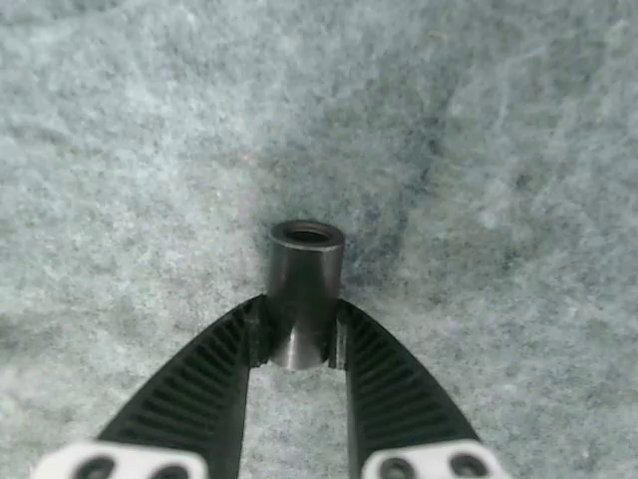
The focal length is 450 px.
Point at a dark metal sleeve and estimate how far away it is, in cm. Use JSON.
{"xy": [304, 276], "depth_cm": 10.5}
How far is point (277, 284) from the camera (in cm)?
10.9
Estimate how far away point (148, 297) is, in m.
0.13
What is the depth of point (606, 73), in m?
0.10
